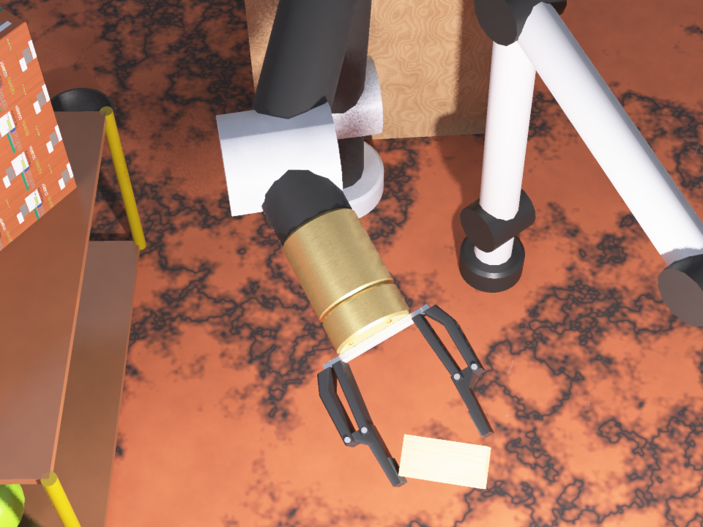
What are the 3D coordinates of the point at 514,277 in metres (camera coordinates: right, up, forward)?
(0.176, -0.015, 1.288)

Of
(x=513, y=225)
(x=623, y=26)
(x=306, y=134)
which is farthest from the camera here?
(x=623, y=26)

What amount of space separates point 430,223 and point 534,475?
327 mm

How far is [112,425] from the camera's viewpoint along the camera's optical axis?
120.1 cm

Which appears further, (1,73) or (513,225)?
(513,225)

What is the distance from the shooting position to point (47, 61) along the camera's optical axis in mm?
1518

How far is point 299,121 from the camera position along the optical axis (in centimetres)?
95.0

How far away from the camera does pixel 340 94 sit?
1202 mm

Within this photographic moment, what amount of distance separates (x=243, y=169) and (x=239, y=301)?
380mm

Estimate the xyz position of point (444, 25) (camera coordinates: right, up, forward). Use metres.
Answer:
(0.100, 0.257, 1.294)

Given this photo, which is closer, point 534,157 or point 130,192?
point 130,192

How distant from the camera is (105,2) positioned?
1.583 meters

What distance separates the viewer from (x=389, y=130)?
1425mm

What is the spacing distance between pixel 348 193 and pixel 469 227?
0.164 meters

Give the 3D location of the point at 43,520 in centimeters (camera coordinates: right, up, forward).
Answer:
(-29.4, -24.6, 114.2)

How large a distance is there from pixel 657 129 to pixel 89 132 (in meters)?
0.687

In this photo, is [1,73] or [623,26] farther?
[623,26]

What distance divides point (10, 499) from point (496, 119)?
0.568 m

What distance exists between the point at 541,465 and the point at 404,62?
46.9 cm

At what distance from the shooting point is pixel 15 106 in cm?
98.5

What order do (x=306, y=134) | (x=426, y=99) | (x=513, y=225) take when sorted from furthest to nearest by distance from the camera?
(x=426, y=99) → (x=513, y=225) → (x=306, y=134)

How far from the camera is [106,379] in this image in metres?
1.233

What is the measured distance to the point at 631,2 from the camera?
157.2cm
